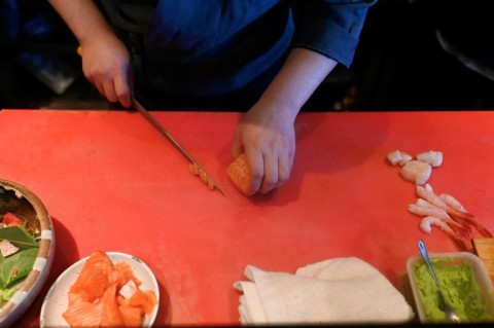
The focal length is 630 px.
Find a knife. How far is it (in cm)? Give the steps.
Location: (173, 141)
Endpoints: (79, 45), (224, 194)
Size in pixels = √((224 − 79)² + (194 − 45)²) = 208 px
Actual size ≈ 31.4 cm
Depth = focal length × actual size ÷ size in pixels = 630 × 31.4 ÷ 208 = 95.1 cm
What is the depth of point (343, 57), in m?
0.989
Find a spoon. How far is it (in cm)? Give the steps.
Location: (439, 289)
Endpoints: (419, 241), (455, 322)
Size in pixels = √((455 − 419)² + (322 − 241)²) = 89 px
Actual size ≈ 10.7 cm
Depth = focal length × actual size ÷ size in pixels = 630 × 10.7 ÷ 89 = 75.7 cm
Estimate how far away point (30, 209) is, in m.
0.838
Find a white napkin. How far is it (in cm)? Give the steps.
Location: (320, 294)
Endpoints: (240, 296), (402, 296)
Size in pixels = 402 − 240 = 162 px
Actual size ≈ 19.9 cm
Depth = focal length × actual size ÷ size in pixels = 630 × 19.9 ÷ 162 = 77.4 cm
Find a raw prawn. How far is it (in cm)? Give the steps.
Location: (437, 214)
Endpoints: (410, 204), (470, 232)
Size in pixels = √((470 − 410)² + (232 − 204)²) = 66 px
Actual size ≈ 9.8 cm
Depth = focal length × actual size ÷ size in pixels = 630 × 9.8 ÷ 66 = 93.5 cm
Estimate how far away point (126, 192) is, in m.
0.928
